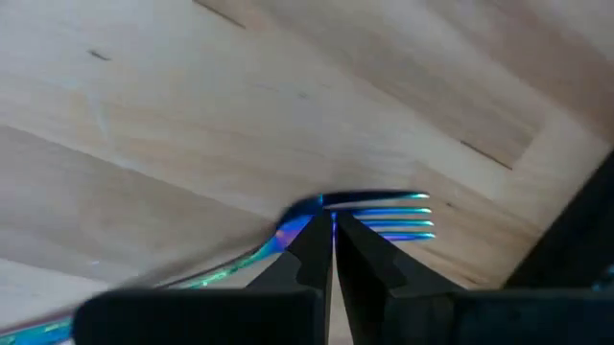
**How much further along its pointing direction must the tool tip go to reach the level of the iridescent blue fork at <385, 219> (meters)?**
0.016 meters

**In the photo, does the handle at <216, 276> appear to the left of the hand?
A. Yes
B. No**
A.

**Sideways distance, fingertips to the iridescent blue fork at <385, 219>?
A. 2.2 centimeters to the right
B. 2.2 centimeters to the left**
A.

